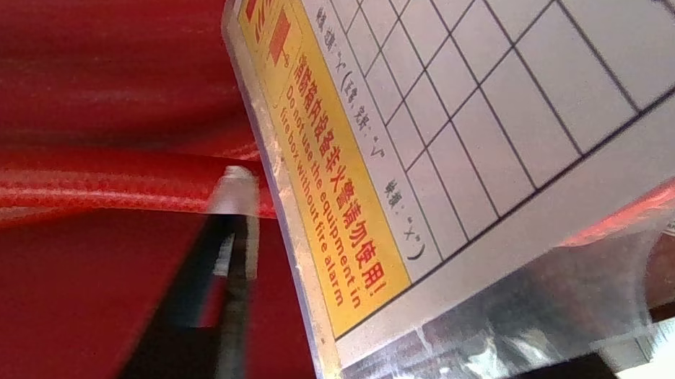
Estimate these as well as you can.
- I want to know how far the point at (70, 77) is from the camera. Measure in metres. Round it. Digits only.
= 0.17
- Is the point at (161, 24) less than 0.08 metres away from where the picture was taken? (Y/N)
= N
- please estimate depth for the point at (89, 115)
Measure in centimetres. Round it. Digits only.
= 18
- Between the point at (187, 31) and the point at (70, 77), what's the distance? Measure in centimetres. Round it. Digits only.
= 5
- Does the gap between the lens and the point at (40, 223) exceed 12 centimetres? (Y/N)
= Y
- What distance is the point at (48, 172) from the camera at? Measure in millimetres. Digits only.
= 152
